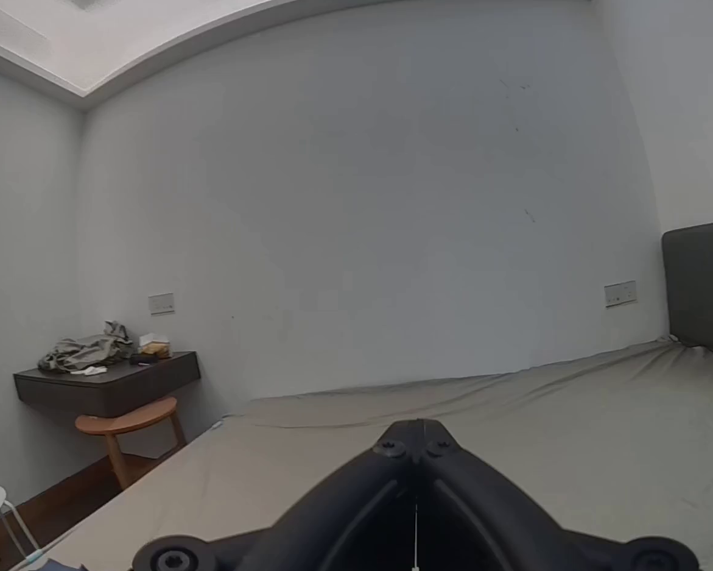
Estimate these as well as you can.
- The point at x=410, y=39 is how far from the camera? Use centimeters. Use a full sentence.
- The point at x=410, y=39 has a depth from the camera of 136 centimeters.
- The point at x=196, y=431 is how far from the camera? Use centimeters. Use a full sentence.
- The point at x=196, y=431 has a depth from the camera of 165 centimeters.
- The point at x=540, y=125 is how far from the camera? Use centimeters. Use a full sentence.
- The point at x=540, y=125 has a depth from the camera of 126 centimeters.
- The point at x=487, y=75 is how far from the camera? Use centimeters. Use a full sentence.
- The point at x=487, y=75 has a depth from the camera of 130 centimeters.
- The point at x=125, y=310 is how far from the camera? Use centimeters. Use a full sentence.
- The point at x=125, y=310 has a depth from the camera of 170 centimeters.
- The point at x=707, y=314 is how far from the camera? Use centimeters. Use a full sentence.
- The point at x=707, y=314 has a depth from the camera of 85 centimeters.
